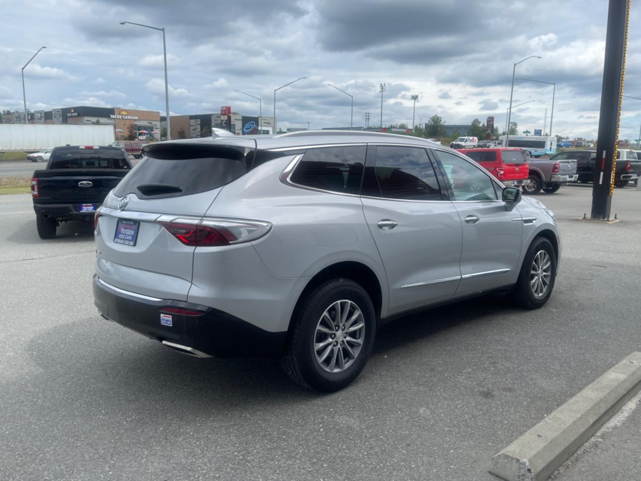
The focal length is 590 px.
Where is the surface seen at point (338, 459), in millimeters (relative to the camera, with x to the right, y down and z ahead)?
(97, 1182, 3184)

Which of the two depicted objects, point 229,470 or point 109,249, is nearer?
point 229,470

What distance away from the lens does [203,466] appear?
3.10 m

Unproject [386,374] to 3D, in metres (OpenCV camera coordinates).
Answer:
(0.49, 1.00, 4.41)

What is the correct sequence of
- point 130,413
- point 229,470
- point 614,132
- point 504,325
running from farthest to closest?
1. point 614,132
2. point 504,325
3. point 130,413
4. point 229,470

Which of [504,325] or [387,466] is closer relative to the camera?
[387,466]

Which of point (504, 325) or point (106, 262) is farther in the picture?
point (504, 325)

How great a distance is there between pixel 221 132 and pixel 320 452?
8.27 ft

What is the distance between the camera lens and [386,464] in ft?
10.3

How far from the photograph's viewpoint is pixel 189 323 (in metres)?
3.48

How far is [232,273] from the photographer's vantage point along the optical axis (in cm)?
345

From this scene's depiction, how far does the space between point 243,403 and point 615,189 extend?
28.9 m

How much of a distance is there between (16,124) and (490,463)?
60.6 m

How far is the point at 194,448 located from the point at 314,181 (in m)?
1.86

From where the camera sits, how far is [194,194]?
3691 mm

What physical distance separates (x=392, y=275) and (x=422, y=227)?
49 centimetres

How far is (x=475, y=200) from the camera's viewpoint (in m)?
5.33

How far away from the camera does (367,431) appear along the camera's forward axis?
350 centimetres

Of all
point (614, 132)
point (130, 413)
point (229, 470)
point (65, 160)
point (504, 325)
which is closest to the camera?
point (229, 470)

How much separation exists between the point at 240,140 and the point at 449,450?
2332mm

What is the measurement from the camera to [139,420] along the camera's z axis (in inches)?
143

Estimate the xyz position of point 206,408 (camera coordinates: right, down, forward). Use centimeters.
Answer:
(-74, 109, 382)

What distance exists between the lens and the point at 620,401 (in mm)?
3867
